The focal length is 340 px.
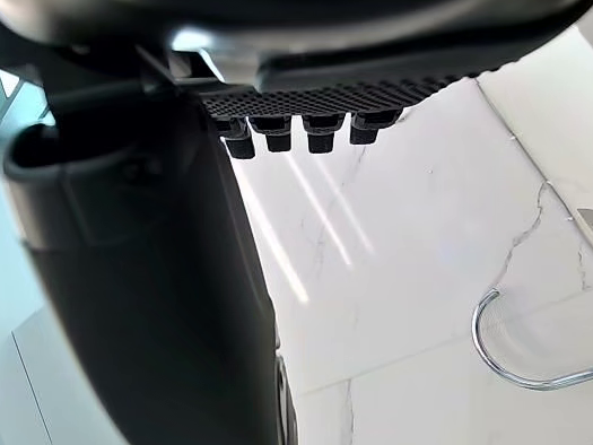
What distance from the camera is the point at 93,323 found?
1.98 inches

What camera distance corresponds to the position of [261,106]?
0.090 m

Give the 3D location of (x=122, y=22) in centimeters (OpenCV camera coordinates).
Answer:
(-2.4, -2.8, 4.7)

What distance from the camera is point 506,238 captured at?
2.093ft

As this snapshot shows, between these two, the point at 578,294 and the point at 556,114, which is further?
the point at 578,294

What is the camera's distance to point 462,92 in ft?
2.377

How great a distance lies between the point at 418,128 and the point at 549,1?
762 millimetres

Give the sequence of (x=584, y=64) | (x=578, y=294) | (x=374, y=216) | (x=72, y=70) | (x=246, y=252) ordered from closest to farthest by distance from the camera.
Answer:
1. (x=72, y=70)
2. (x=246, y=252)
3. (x=584, y=64)
4. (x=578, y=294)
5. (x=374, y=216)

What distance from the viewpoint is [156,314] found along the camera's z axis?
0.175ft

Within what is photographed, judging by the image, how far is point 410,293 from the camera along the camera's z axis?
693 mm

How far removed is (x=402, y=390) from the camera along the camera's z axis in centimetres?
66.5

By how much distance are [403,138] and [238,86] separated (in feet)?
2.456

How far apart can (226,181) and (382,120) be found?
0.218 feet

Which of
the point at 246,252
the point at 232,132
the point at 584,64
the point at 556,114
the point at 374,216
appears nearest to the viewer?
the point at 246,252

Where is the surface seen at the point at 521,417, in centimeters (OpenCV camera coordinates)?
(36.8, 31.9, 56.6)

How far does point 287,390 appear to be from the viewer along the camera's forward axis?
0.090 meters

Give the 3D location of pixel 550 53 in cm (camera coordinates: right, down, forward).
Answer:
(27.1, -18.0, 36.0)

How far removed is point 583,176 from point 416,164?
327 mm

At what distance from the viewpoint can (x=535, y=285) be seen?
23.62 inches

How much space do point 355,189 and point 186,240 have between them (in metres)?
0.755

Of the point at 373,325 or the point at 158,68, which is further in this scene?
the point at 373,325

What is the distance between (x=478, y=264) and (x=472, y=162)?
0.207 m

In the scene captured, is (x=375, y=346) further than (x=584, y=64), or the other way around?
(x=375, y=346)
